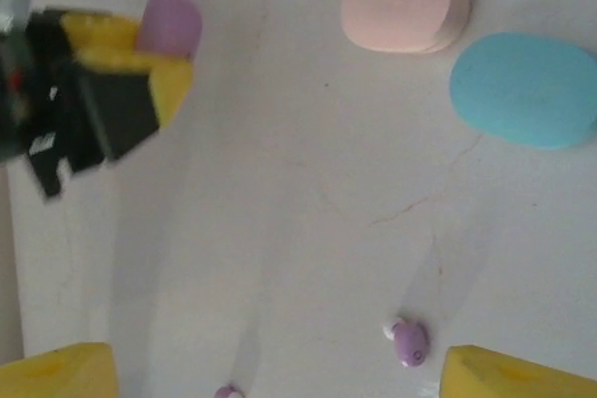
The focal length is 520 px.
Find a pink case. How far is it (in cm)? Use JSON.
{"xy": [404, 7], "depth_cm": 23.2}
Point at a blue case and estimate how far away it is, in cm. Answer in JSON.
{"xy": [532, 88], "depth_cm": 19.5}
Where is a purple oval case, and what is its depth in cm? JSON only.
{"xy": [170, 24], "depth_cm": 28.9}
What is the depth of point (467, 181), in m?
0.242
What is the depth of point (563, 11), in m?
0.208
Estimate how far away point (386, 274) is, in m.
0.279
